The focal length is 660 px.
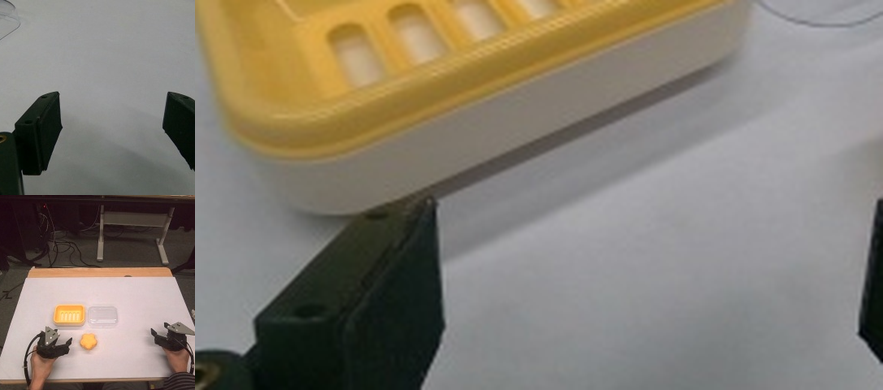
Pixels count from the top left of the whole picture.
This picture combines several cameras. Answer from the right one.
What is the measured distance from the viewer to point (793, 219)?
14.5 centimetres

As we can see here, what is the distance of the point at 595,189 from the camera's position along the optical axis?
0.515 feet

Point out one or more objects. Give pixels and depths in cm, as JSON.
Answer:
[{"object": "yellow soap dish", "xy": [465, 7], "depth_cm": 19.5}]

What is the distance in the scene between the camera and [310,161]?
5.26 inches

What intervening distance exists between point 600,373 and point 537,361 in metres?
0.01

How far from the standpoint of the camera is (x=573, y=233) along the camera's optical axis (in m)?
0.15

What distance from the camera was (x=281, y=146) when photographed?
0.13 meters

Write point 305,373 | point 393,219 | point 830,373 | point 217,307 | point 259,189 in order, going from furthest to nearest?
1. point 259,189
2. point 217,307
3. point 830,373
4. point 393,219
5. point 305,373

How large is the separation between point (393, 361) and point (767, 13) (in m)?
0.16

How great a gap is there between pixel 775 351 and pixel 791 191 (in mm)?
41

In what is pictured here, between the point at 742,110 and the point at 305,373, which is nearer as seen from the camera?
the point at 305,373

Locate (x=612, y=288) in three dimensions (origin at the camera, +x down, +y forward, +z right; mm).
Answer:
(20, 140, 16)

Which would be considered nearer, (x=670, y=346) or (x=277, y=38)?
(x=670, y=346)

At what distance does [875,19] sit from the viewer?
0.18 m

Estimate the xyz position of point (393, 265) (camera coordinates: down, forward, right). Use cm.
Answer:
(0.8, 8.1, -1.8)

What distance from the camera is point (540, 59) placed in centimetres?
14.1

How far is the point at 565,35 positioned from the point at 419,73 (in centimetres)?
3.2

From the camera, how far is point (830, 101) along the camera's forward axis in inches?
6.53
